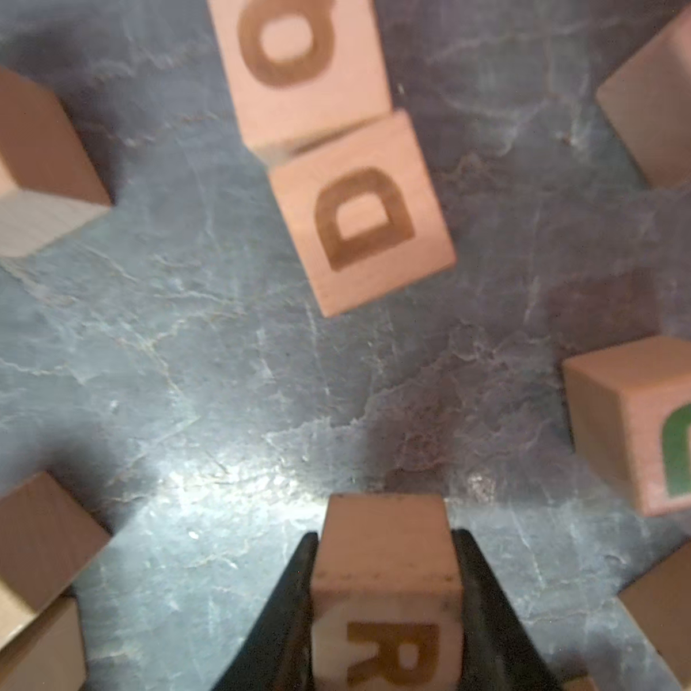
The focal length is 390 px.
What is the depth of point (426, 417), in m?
0.115
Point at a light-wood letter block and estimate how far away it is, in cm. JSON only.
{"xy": [387, 581], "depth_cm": 7.6}
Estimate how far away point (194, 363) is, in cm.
11.3
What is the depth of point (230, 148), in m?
0.103
